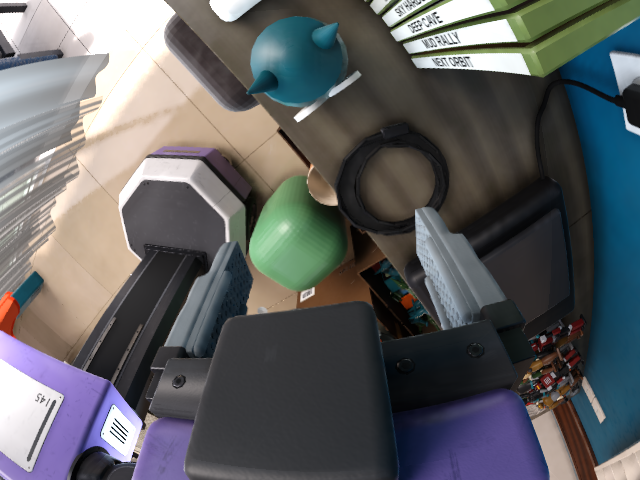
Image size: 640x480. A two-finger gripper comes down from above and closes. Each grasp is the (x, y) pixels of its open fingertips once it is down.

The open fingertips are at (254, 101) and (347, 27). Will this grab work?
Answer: Yes

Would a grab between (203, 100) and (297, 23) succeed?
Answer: No

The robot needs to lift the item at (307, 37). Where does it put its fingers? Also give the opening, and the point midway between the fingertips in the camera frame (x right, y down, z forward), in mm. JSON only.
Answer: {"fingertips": [[274, 115], [327, 9]], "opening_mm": 82, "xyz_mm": [-13, -117, 170]}

